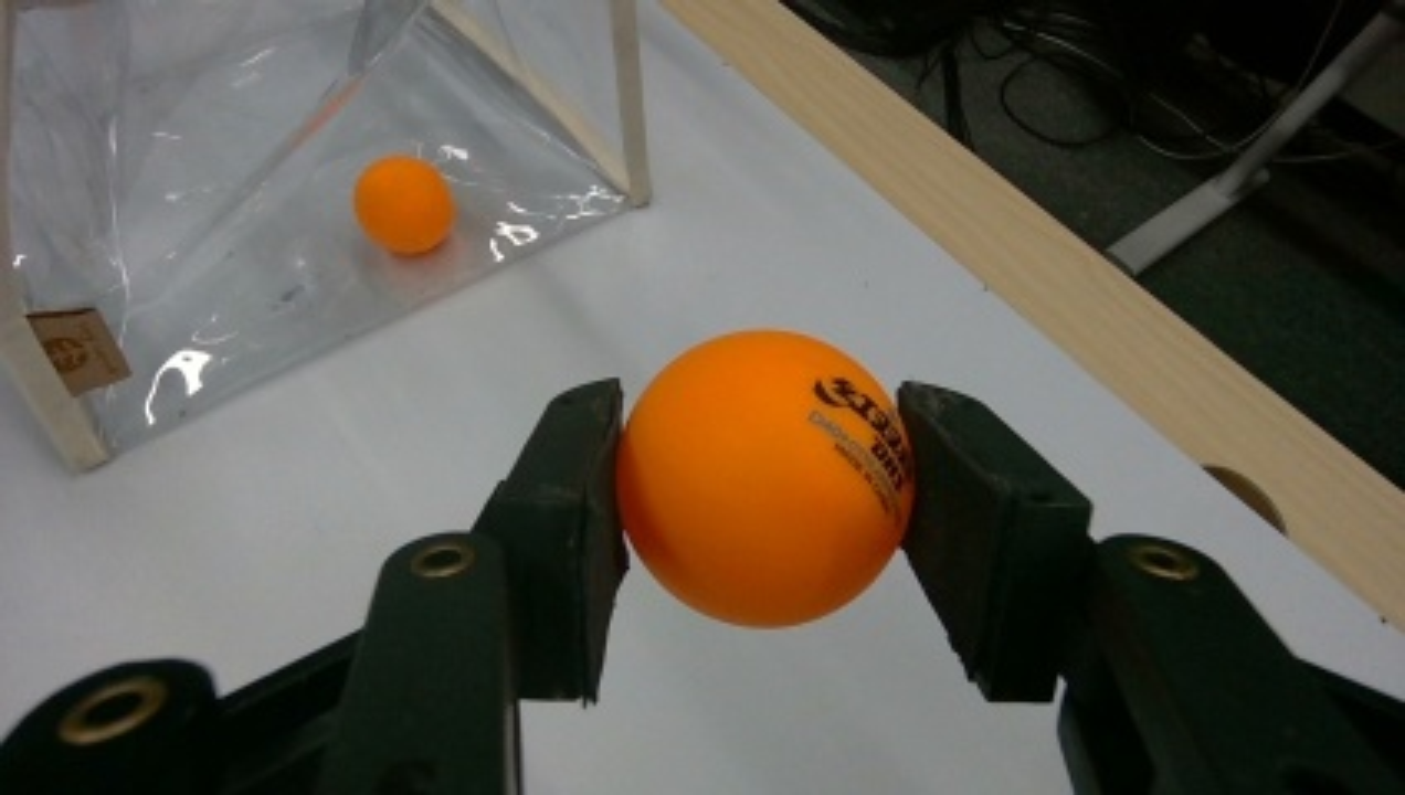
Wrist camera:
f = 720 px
* **the orange ball at x=402, y=200 range from camera (centimeters):** 29.2
* **the orange ball at x=402, y=200 physical width (centimeters):** 3.8
